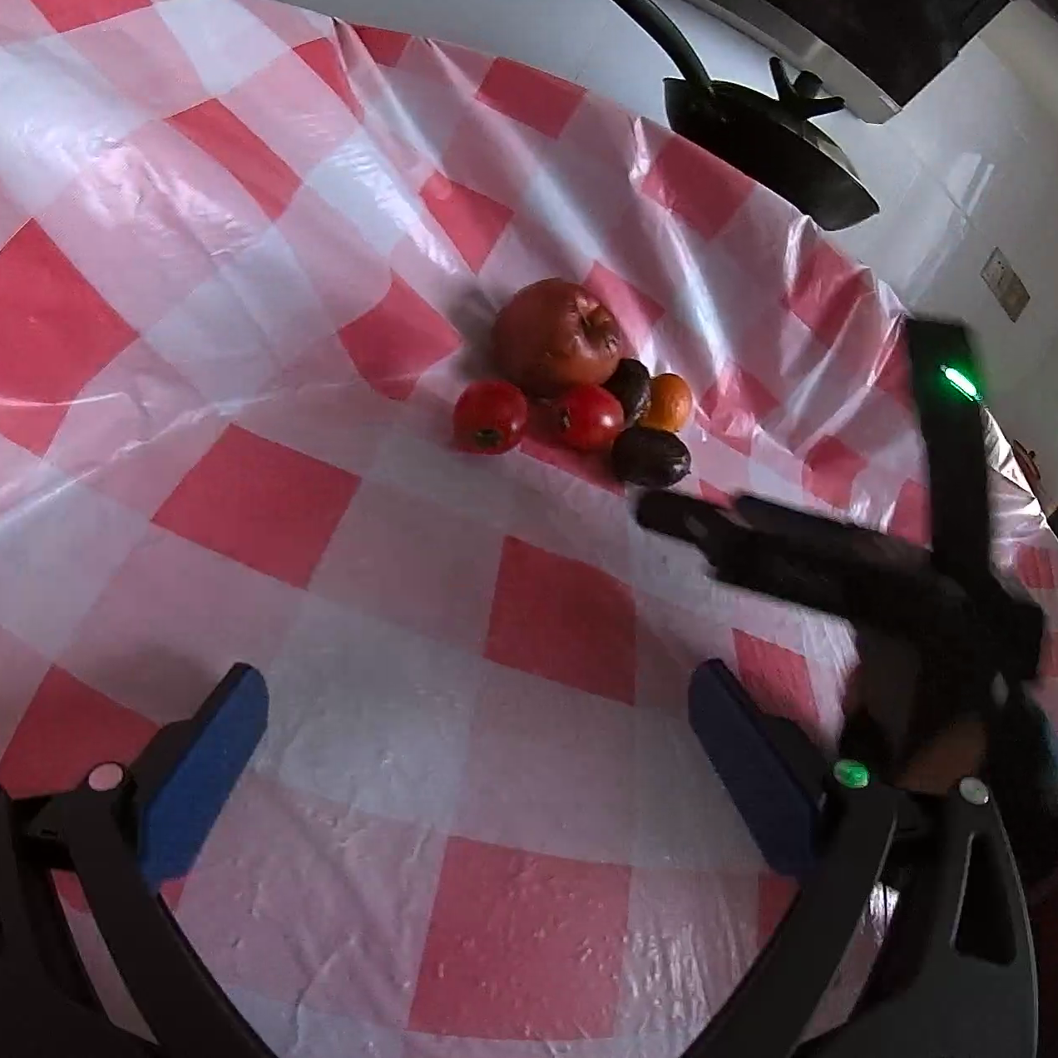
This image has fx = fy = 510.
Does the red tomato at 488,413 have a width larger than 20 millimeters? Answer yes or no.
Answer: Yes.
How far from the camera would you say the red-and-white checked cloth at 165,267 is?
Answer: The depth is 117 millimeters.
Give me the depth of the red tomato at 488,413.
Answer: Roughly 205 millimeters.
